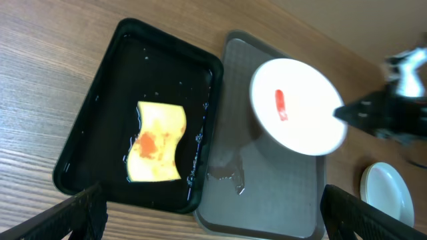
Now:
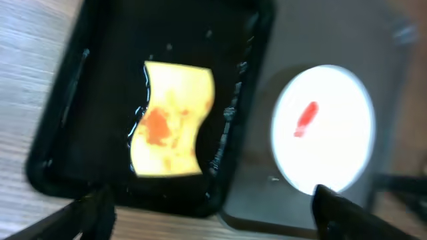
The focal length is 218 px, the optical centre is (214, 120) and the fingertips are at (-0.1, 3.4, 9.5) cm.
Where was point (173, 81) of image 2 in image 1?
[157, 113]
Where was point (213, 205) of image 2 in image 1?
[192, 204]
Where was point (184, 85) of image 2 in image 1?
[165, 116]
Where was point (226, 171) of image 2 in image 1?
[199, 179]
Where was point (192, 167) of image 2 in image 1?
[173, 174]
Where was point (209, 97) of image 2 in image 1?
[183, 124]
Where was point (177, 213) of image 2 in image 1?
[163, 210]
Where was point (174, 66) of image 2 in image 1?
[158, 104]
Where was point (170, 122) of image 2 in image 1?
[156, 142]
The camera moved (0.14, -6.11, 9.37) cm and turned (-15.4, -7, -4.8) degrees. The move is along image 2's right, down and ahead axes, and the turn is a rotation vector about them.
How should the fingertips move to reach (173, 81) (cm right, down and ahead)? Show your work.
Match in image 1: (157, 113)
Lens distortion: small
Without the rotation = (157, 113) rotated by (15.4, 7, 4.8) degrees = (186, 49)
Disparity in y = 49 - 81 = -32 px
Pixels from centre = 49 - 120 = -71 px
Depth = (focal length * move down - pixels from centre * move ahead) / disparity = (218 * (-6.11) - (-71) * 9.37) / (-32) = (-1331.98 - (-665.27)) / (-32) = -666.71 / (-32) = 20.8 cm
Right of the camera = (x - centre x) * depth / focal length = (173 - 214) * 20.8 / 218 = -3.9 cm
Down from the camera = (y - centre y) * depth / focal length = (81 - 120) * 20.8 / 218 = -3.7 cm
Offset = (right, down, depth) - fingertips = (-3.9, -3.7, 20.8) - (-0.1, 3.4, 9.5) = (-3.8, -7.1, 11.3) cm
If I closed now, would that point be between the fingertips? no
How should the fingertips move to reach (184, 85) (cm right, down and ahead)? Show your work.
Match in image 1: (165, 116)
Lens distortion: small
Without the rotation = (165, 116) rotated by (15.4, 7, 4.8) degrees = (194, 53)
Disparity in y = 53 - 85 = -32 px
Pixels from centre = 53 - 120 = -67 px
Depth = (focal length * move down - pixels from centre * move ahead) / disparity = (218 * (-6.11) - (-67) * 9.37) / (-32) = (-1331.98 - (-627.79)) / (-32) = -704.19 / (-32) = 22.0 cm
Right of the camera = (x - centre x) * depth / focal length = (184 - 214) * 22.0 / 218 = -3.0 cm
Down from the camera = (y - centre y) * depth / focal length = (85 - 120) * 22.0 / 218 = -3.5 cm
Offset = (right, down, depth) - fingertips = (-3.0, -3.5, 22.0) - (-0.1, 3.4, 9.5) = (-2.9, -6.9, 12.5) cm
If I closed now, would that point be between the fingertips? no
